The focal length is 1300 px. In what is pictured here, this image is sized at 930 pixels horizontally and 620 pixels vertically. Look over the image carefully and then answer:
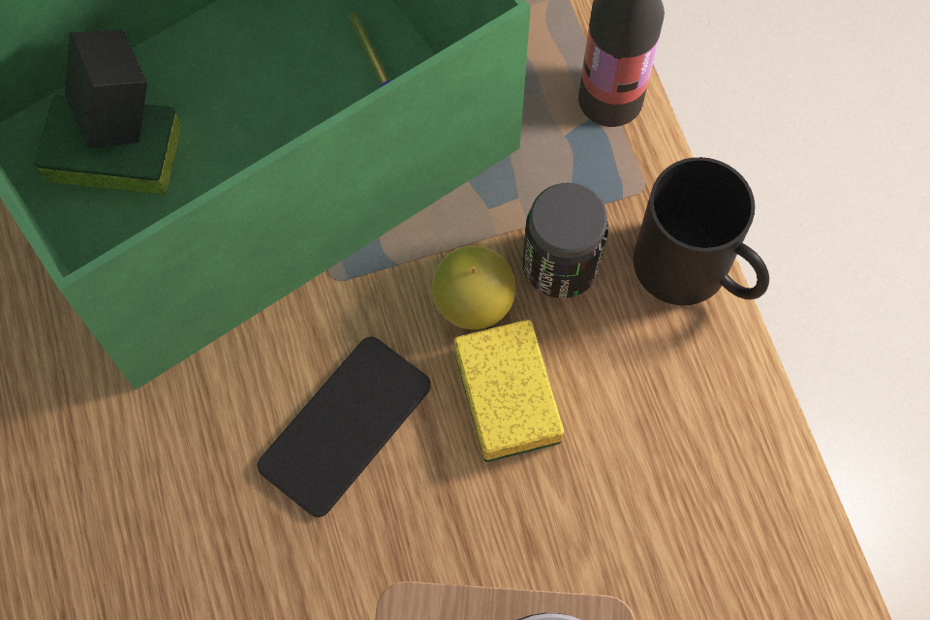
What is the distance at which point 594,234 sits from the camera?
104.4cm

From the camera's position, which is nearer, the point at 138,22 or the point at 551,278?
the point at 551,278

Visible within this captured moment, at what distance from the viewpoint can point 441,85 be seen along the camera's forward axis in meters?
0.992

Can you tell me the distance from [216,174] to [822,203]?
1026 mm

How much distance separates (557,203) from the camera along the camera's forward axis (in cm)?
105.4

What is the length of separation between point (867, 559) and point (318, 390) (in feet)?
3.010

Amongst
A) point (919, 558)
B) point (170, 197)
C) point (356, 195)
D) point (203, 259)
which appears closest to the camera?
point (203, 259)

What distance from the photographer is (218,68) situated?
1.210 m

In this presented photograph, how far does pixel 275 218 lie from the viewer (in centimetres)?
100.2

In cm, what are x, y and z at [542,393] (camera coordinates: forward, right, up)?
(106.4, 6.4, -6.8)

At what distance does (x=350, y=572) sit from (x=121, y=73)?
45.5cm

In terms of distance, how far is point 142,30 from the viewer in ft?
3.960

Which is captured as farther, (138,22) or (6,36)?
(138,22)

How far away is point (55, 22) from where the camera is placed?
1.127 meters

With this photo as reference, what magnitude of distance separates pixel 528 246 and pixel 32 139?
469 millimetres

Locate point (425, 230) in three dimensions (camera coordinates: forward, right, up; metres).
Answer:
(1.152, -0.035, 0.071)

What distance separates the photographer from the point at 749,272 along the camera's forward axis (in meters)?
1.841
